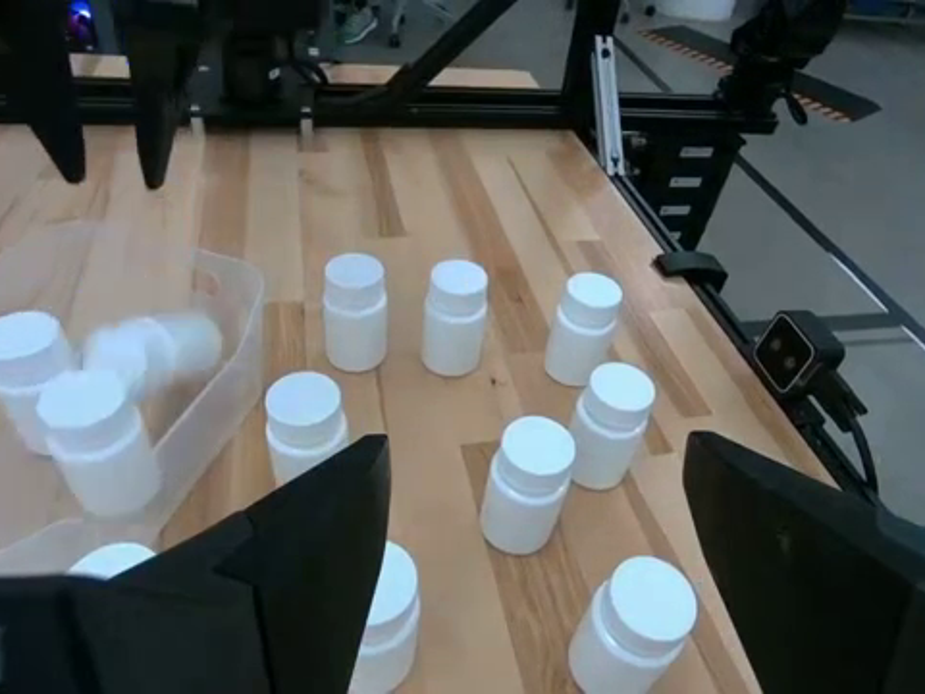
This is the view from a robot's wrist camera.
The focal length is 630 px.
open gripper how much for the cap at pixel (x=536, y=442)? Tell me briefly. -> Close to 3.4 cm.
how far away is the bottle at pixel (x=640, y=617) from the camera in this shot
Tell me briefly. -> Approximately 24.1 cm.
What's the distance to the cap at pixel (x=536, y=442) from the camera position? Tell me briefly. -> It's about 29.9 cm away.
